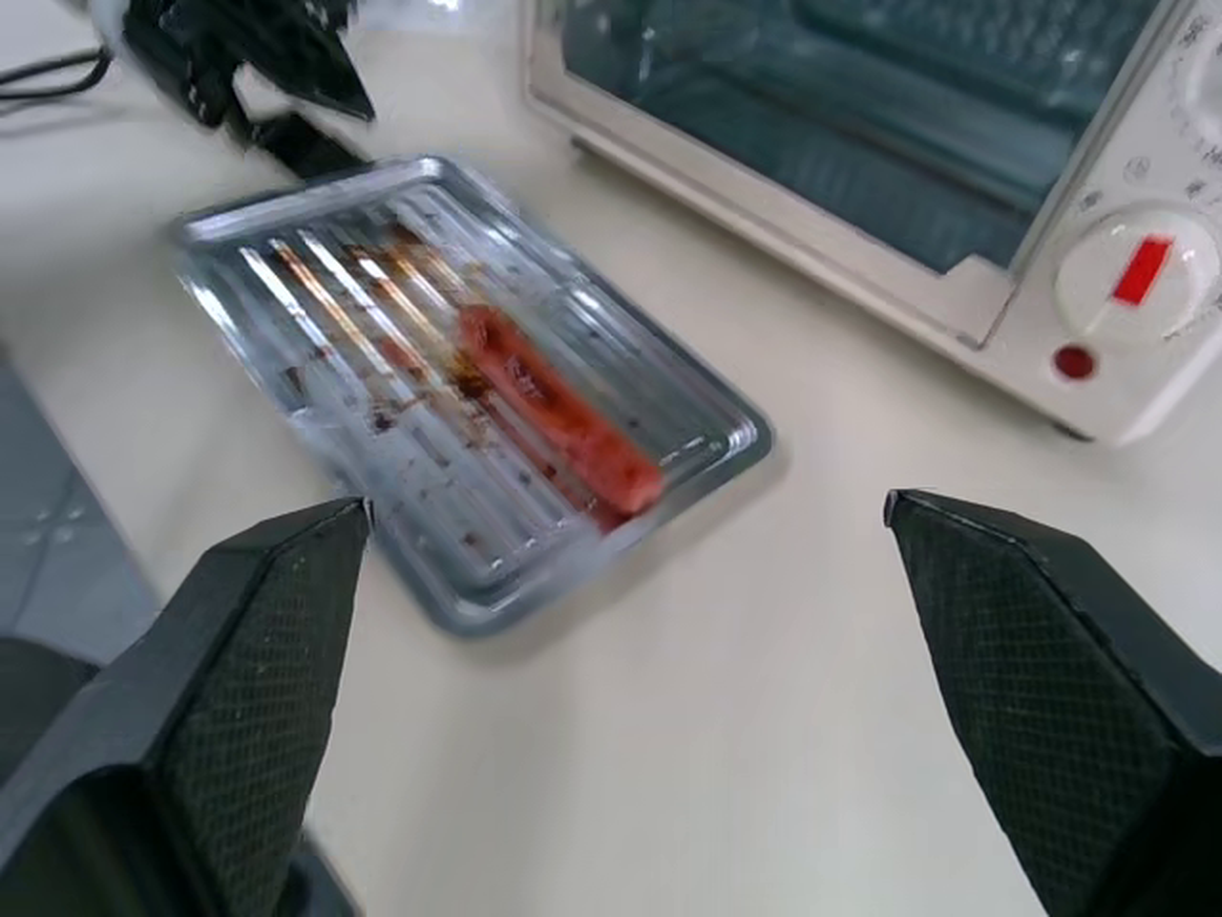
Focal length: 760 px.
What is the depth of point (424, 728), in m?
0.200
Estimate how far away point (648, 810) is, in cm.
18.9
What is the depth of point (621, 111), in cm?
34.0
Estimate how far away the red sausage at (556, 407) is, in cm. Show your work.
Physical span ≈ 1.8 cm
Edges: (537, 428), (573, 391)
Span in the image = √((573 - 537)² + (428 - 391)²) = 52 px
Depth = focal length × physical span / span in the image = 760 × 1.8 / 52 = 26.3 cm
